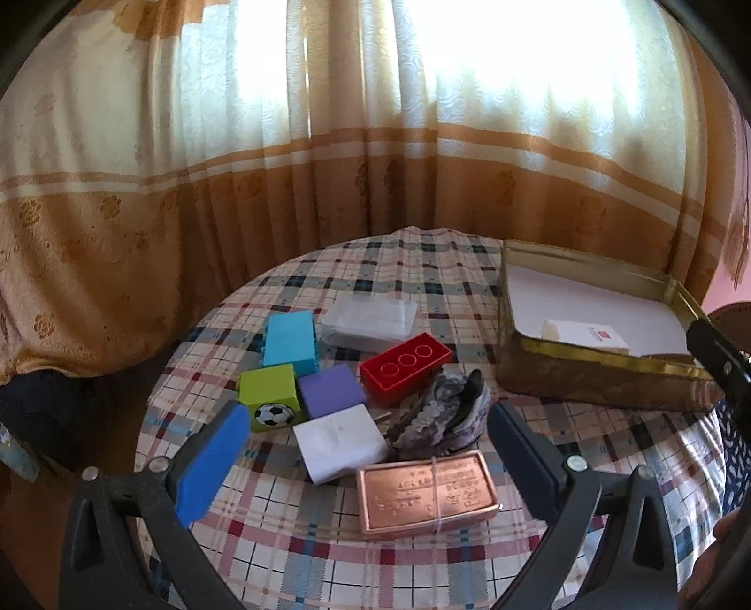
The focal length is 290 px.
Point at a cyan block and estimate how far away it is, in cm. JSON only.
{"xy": [290, 333], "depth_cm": 22.0}
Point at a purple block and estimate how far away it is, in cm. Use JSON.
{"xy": [329, 390], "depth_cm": 18.7}
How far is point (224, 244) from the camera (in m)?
0.950
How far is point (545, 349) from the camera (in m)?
0.165
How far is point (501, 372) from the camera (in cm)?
20.1
